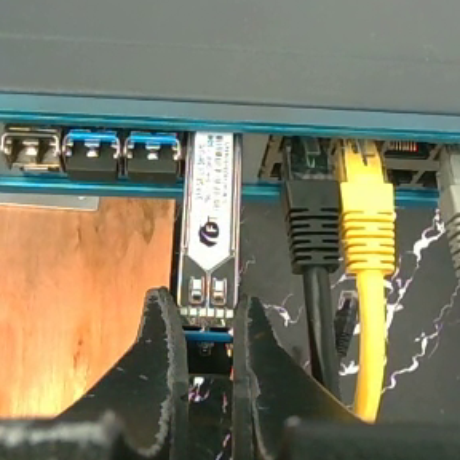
Jaw opening for the port seen at (x=152, y=150)? I need it in centimetres.

Around 1.3 centimetres

